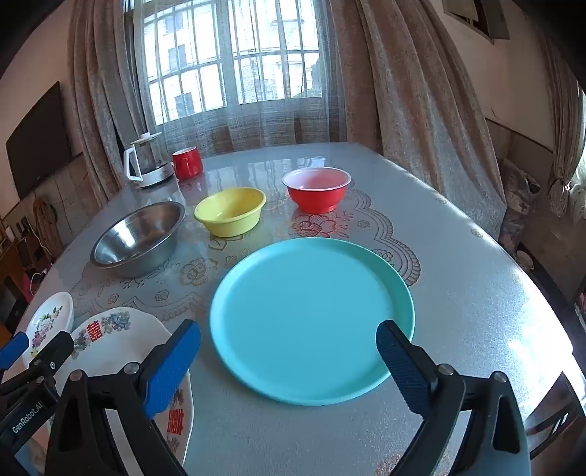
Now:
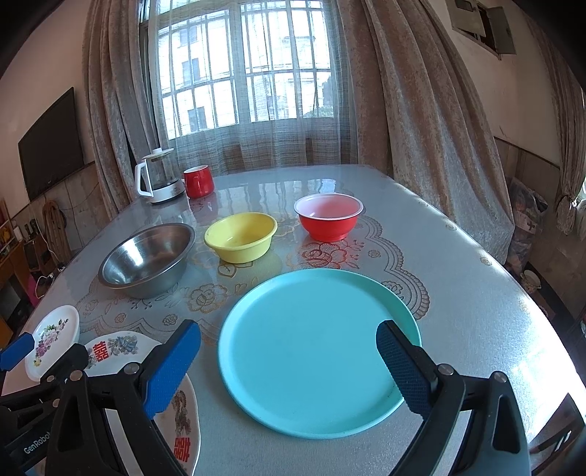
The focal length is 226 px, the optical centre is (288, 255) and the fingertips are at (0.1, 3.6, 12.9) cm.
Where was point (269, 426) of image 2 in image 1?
[263, 393]
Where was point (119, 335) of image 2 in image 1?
[112, 313]
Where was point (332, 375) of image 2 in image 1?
[325, 341]
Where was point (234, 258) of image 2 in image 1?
[224, 232]
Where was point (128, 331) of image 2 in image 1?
[120, 307]
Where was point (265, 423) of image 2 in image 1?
[259, 390]
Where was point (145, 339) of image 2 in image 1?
[137, 313]
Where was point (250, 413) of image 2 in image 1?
[244, 381]
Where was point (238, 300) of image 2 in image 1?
[228, 271]
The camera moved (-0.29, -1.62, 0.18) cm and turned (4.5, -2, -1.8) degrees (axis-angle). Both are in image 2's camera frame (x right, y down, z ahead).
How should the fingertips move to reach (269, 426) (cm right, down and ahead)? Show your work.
Same point in image 1: (263, 393)
Lens distortion: too large to triangulate
Depth by eye ~ 13.9 cm
Right of the camera ~ -1.5 cm
Down from the camera ~ 13.3 cm
Offset = (right, down, depth) - fingertips = (-1.5, 13.3, 13.9) - (0.1, 3.6, 12.9) = (-1.6, 9.7, 1.0) cm
If I closed now, would that point be between the fingertips? no
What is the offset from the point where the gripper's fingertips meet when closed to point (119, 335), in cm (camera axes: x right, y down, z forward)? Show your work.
Same point in image 1: (112, 313)
Lens distortion: too large to triangulate
Depth by eye ~ 18.1 cm
Right of the camera ~ -18.2 cm
Down from the camera ~ 8.6 cm
Offset = (right, down, depth) - fingertips = (-18.2, 8.6, 18.1) - (0.1, 3.6, 12.9) = (-18.3, 5.0, 5.2) cm
If I closed now, would that point be between the fingertips? no
